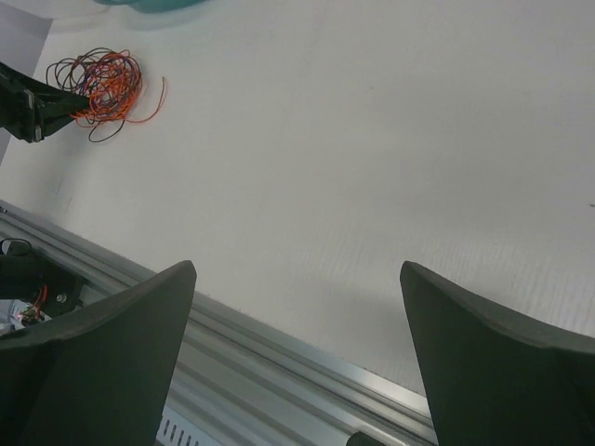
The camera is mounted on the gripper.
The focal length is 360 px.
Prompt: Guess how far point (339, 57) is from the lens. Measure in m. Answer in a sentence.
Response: From the lens, point (339, 57) is about 0.398 m away.

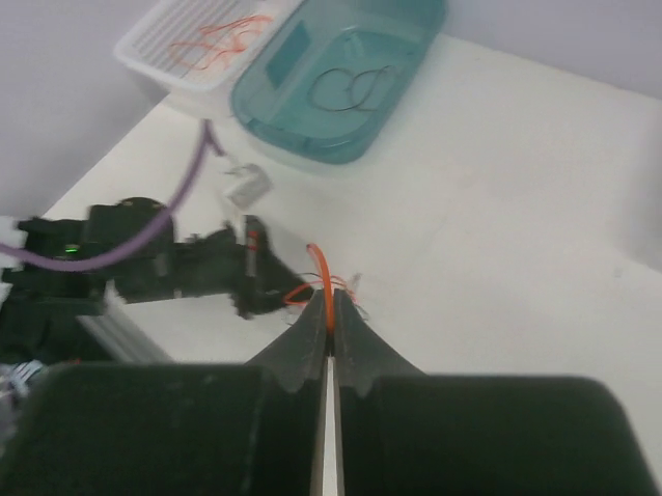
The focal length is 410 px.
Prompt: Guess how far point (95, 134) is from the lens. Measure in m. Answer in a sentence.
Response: From the lens, point (95, 134) is about 0.785 m away.

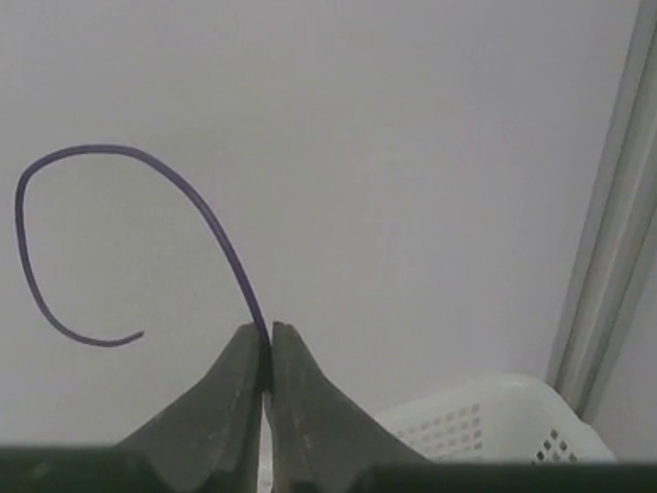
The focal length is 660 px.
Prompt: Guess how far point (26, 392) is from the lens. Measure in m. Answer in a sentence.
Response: From the lens, point (26, 392) is about 0.387 m away.

